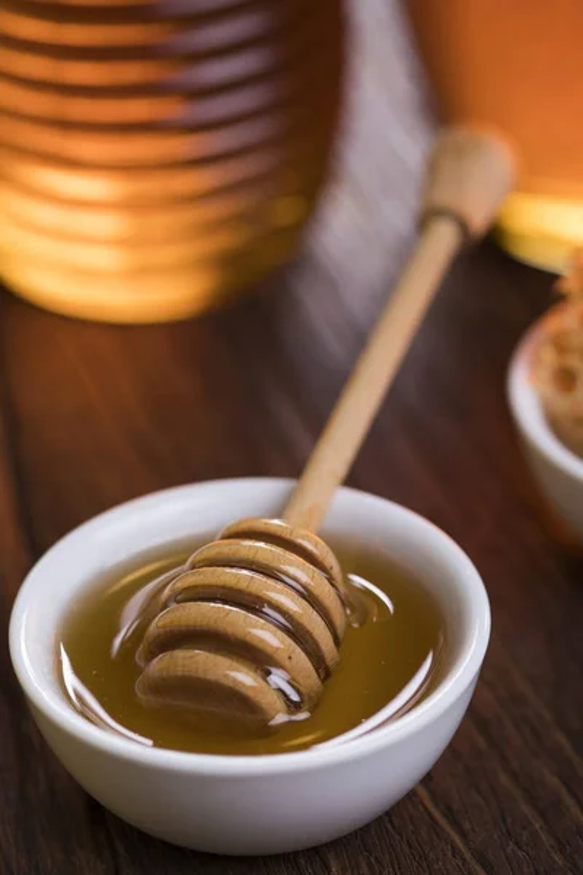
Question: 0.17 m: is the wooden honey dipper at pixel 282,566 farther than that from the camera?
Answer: Yes.

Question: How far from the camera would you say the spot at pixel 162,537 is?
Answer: 0.395 m.

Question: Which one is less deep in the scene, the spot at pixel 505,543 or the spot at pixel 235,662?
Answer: The spot at pixel 235,662.

